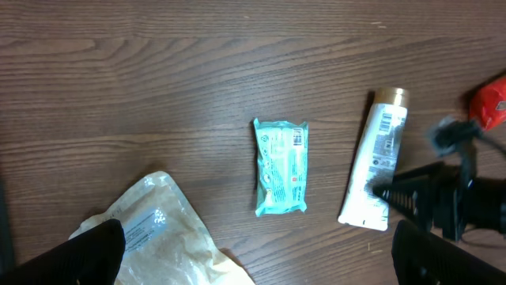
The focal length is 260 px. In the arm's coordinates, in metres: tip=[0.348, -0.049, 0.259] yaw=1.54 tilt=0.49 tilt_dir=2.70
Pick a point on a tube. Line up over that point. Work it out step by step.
Tube: at (364, 210)
Going straight down, the gripper lands at: (212, 165)
Error right in the image ≈ 0.223 m
Error up in the image ≈ -0.067 m
Image right, in the arm's axes = (cos(yaw), sin(yaw)) = (cos(1.54), sin(1.54)) = (0.031, 1.000)
Image up, in the arm's axes = (-sin(yaw), cos(yaw)) = (-1.000, 0.031)
Move = error right × image right + error up × image up = 0.223 × (0.031, 1.000) + (-0.067) × (-1.000, 0.031) = (0.074, 0.221) m
Goal = tip + move = (0.348, -0.049) + (0.074, 0.221) = (0.422, 0.172) m
Distance to move = √(0.074² + 0.221²) = 0.233 m
Lined up before moving (within 0.02 m)? 0.233 ≥ 0.02, so no
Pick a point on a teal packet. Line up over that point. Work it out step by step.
Teal packet: at (281, 137)
Going straight down, the gripper lands at: (212, 165)
Error right in the image ≈ 0.090 m
Error up in the image ≈ 0.040 m
Image right, in the arm's axes = (cos(yaw), sin(yaw)) = (cos(1.54), sin(1.54)) = (0.031, 1.000)
Image up, in the arm's axes = (-sin(yaw), cos(yaw)) = (-1.000, 0.031)
Move = error right × image right + error up × image up = 0.090 × (0.031, 1.000) + 0.040 × (-1.000, 0.031) = (-0.037, 0.091) m
Goal = tip + move = (0.348, -0.049) + (-0.037, 0.091) = (0.311, 0.042) m
Distance to move = √((-0.037)² + 0.091²) = 0.098 m
Lined up before moving (within 0.02 m)? 0.098 ≥ 0.02, so no
